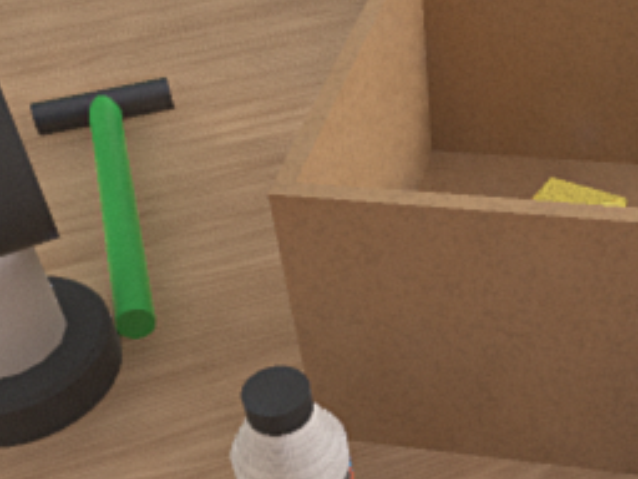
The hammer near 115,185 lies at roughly 75.2 centimetres from the camera.
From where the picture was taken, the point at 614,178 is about 72.6 centimetres away.
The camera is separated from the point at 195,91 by 89.8 centimetres.
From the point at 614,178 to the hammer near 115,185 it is 36.1 centimetres.
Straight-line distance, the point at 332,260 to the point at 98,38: 58.5 centimetres.
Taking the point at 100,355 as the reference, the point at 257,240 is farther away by 11.8 centimetres.
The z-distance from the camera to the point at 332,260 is 48.3 centimetres.
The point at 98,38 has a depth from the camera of 99.5 centimetres.
